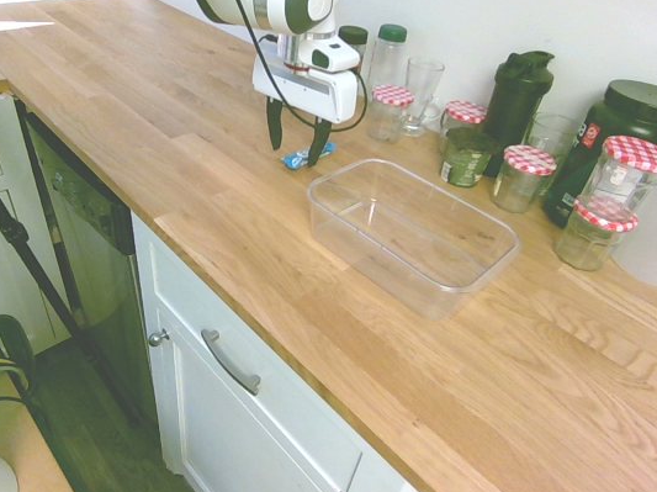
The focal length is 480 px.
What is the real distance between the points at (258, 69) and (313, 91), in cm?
12.5
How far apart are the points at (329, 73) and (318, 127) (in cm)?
9.8
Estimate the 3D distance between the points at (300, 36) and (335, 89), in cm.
9.2
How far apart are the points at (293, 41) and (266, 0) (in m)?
0.113
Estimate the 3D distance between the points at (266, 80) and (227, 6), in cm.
18.5
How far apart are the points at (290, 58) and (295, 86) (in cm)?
5.6
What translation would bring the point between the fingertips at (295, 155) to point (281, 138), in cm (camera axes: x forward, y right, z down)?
1.5, -2.4, -3.3
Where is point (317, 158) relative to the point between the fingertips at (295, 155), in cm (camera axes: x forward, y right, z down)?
-3.4, 3.8, 0.9
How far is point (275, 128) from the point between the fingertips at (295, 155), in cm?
5.9
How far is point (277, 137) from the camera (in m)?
0.862
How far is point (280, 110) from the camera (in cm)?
83.5
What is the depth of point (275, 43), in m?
0.790
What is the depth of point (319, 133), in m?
0.782
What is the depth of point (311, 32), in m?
0.699
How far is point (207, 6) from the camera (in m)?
0.653
